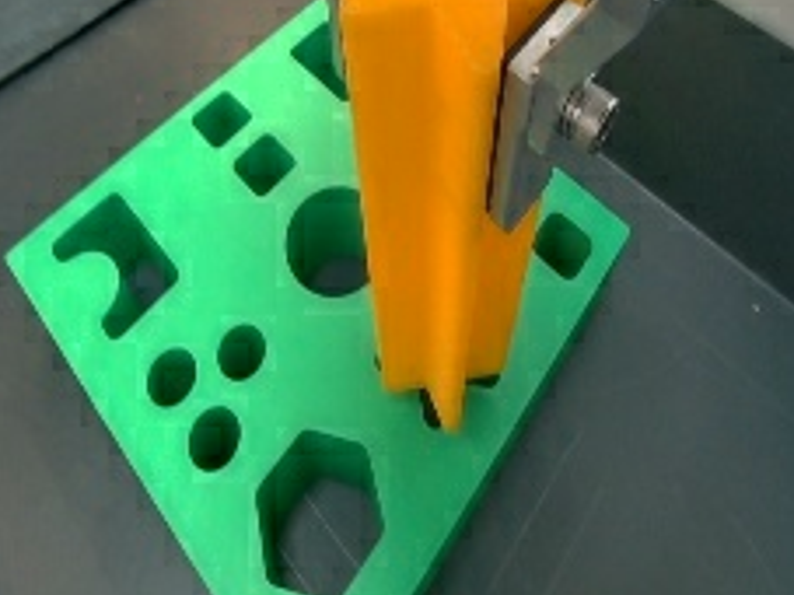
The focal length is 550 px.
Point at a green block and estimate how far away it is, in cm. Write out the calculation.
Location: (197, 292)
Edge pixels: (86, 190), (488, 476)
Span in pixels = sqrt((488 - 86)**2 + (476 - 190)**2) = 493 px
True span ~ 23.6 cm
Depth = focal length * true span / span in pixels = 550 * 23.6 / 493 = 26.3 cm
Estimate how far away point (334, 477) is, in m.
0.272
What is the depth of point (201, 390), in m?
0.245
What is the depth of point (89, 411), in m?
0.290
